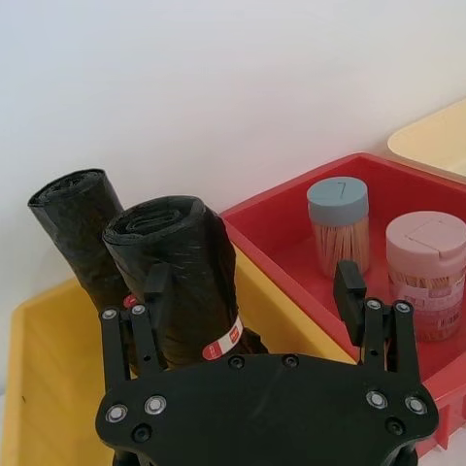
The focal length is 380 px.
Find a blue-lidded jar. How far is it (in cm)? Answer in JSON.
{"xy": [339, 223], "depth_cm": 30.0}
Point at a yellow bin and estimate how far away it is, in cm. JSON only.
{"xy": [42, 389], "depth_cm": 25.9}
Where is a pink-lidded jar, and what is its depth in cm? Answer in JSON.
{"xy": [428, 267], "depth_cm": 22.9}
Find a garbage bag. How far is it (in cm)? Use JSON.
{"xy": [178, 273], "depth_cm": 16.6}
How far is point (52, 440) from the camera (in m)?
0.236
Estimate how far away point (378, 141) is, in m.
0.422
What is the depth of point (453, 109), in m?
0.435
